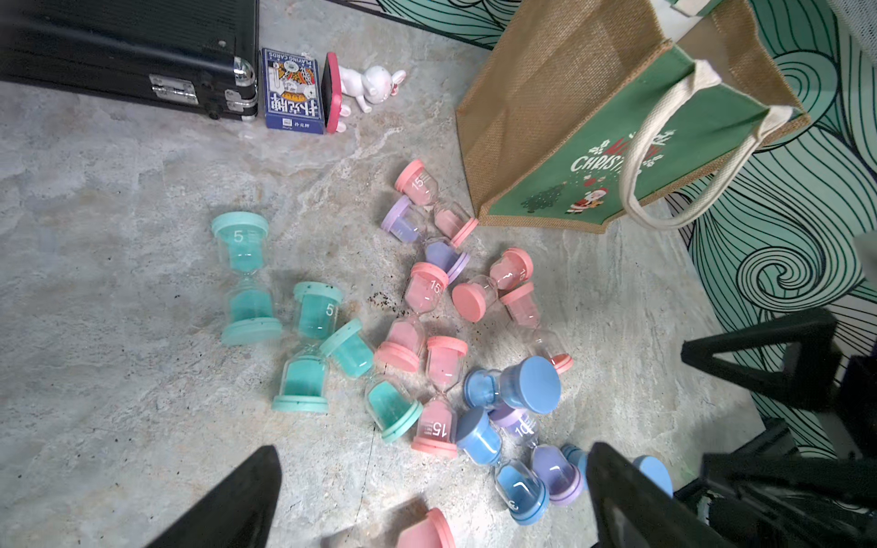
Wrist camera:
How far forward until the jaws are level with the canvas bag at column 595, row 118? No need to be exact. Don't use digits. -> Two hundred thirty-seven millimetres.
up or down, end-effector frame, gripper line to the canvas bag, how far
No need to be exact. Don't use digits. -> Eighty-five millimetres up.
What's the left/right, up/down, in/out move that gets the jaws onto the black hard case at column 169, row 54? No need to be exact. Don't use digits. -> Two hundred twenty-two millimetres left, one hundred thirty-one millimetres up, two hundred fifty-one millimetres forward.
